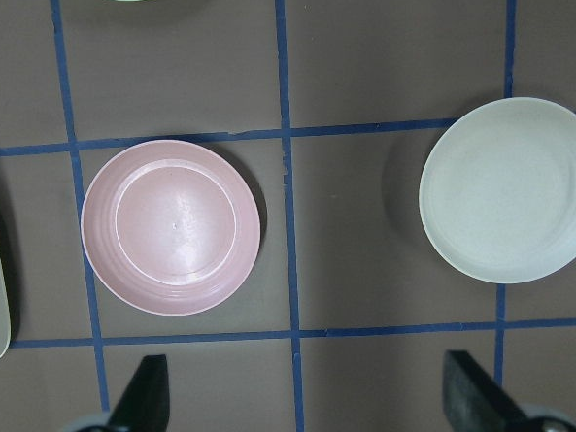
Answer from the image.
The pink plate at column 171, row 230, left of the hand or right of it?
Left, no doubt.
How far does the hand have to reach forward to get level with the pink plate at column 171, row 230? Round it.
About 37 centimeters, forward only.
